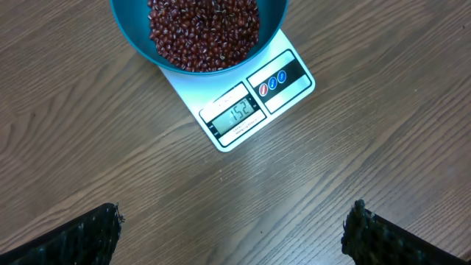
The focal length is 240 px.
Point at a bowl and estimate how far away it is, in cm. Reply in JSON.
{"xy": [131, 10], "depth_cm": 24.6}
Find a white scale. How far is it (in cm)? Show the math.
Location: (236, 99)
Edge pixels: (191, 113), (290, 43)
Size in the image = √((290 − 191)² + (113 − 43)²) = 121 px
True size ≈ 15.3 cm
Distance from the camera = focal length × true size / size in the image = 240 × 15.3 / 121 = 30.3 cm
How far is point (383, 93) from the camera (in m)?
0.324
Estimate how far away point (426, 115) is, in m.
0.324
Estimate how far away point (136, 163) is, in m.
0.315
